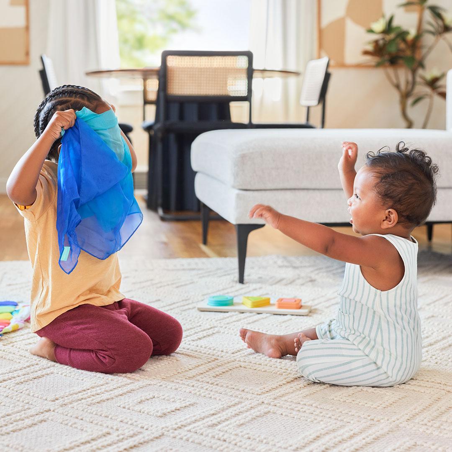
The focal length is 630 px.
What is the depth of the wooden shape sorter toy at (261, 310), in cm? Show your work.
Endpoints: (199, 305), (311, 309)
Actual span ≈ 29.4 cm
Span in the image = √((311 - 199)² + (309 - 305)²) = 112 px
Distance = focal length · actual span / span in the image = 630 · 29.4 / 112 = 165.4 cm
